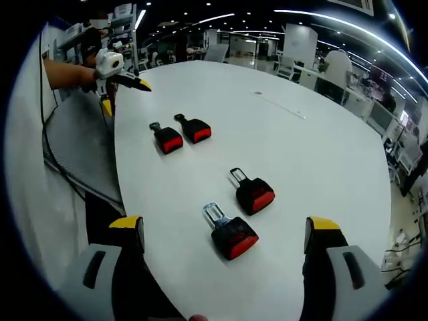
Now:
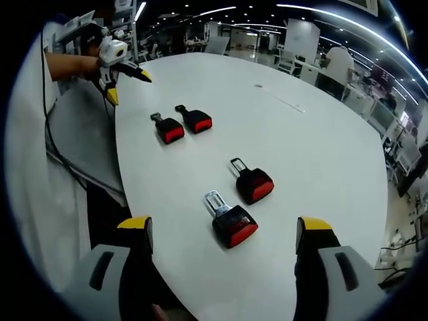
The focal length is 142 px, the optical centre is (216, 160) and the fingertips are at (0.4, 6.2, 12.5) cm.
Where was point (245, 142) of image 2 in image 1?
[245, 151]
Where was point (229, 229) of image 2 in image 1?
[229, 241]
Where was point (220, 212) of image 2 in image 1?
[219, 224]
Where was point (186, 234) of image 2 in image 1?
[186, 245]
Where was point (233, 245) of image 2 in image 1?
[233, 257]
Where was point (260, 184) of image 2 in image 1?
[260, 195]
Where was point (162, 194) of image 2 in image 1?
[160, 205]
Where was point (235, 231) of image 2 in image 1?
[235, 242]
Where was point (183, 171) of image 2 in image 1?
[182, 182]
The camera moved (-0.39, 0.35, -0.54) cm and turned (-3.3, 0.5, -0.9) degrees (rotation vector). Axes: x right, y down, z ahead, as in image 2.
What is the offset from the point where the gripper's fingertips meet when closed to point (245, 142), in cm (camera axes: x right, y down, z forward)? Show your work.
Match in image 1: (245, 151)
Lens distortion: small
With the camera's turn undone = (245, 151) rotated by (3.3, -0.5, 0.9) degrees = (244, 143)
Shift in x = 244 - 245 = -1 px, too small to triangulate
Estimated depth: about 33.1 cm
Right of the camera = (x - centre x) * depth / focal length = (245 - 216) * 33.1 / 142 = 6.8 cm
Down from the camera = (y - centre y) * depth / focal length = (142 - 160) * 33.1 / 142 = -4.2 cm
Offset = (right, down, depth) - fingertips = (6.8, -4.2, 33.1) - (0.4, 6.2, 12.5) = (6.4, -10.4, 20.6) cm
Is that point where the fingertips would close? no
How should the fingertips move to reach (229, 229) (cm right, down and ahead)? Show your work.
Match in image 1: (229, 241)
Lens distortion: too large to triangulate
Estimated depth: about 17.1 cm
Right of the camera: about 1.7 cm
Down from the camera: about 9.1 cm
Offset = (right, down, depth) - fingertips = (1.7, 9.1, 17.1) - (0.4, 6.2, 12.5) = (1.3, 2.9, 4.6) cm
Is that point where the fingertips would close? no
